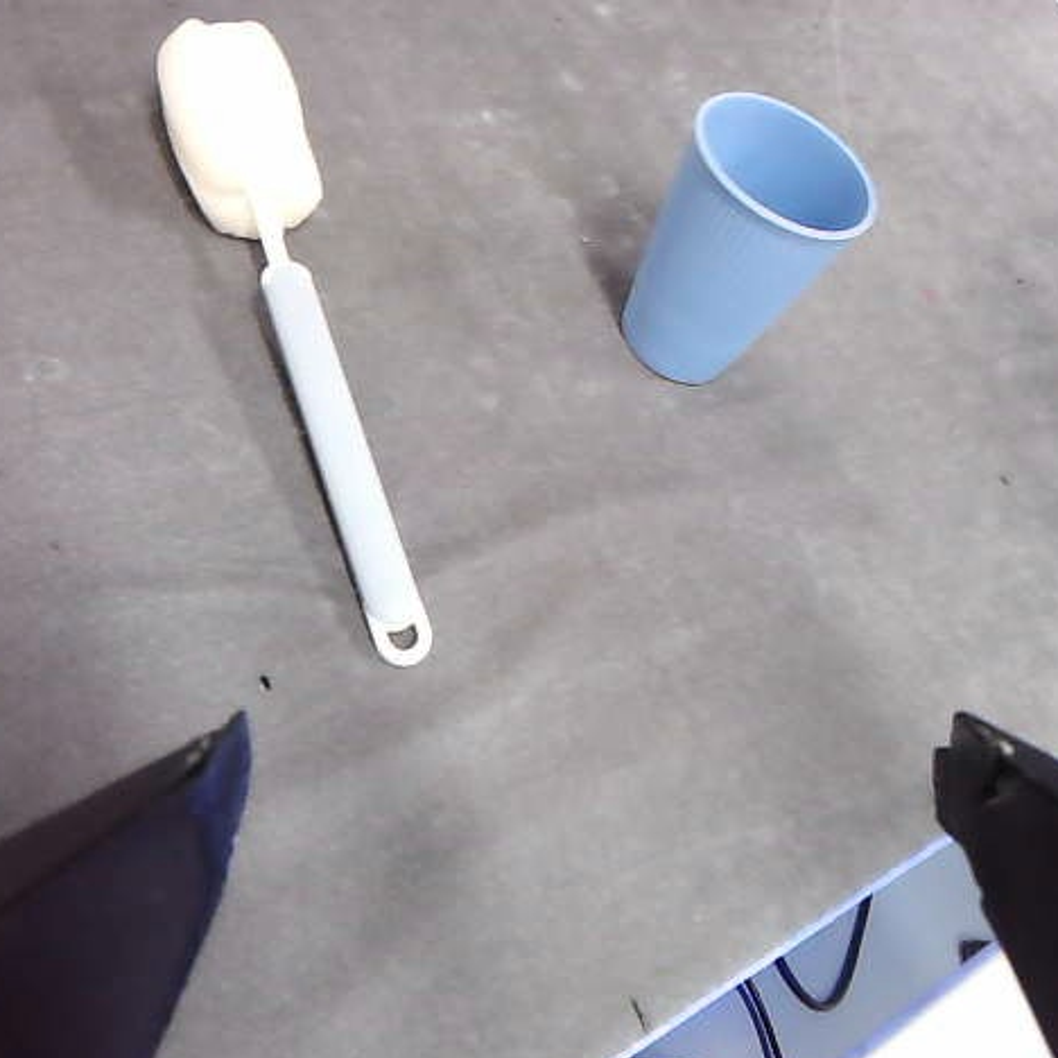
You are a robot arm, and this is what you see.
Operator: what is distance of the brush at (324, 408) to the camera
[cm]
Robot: 36.9 cm
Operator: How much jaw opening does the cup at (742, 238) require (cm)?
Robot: 6.9 cm
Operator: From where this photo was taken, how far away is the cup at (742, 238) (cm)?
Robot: 40.2 cm
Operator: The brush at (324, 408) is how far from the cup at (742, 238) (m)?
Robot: 0.173 m
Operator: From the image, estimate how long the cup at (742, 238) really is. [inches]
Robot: 4.8 in
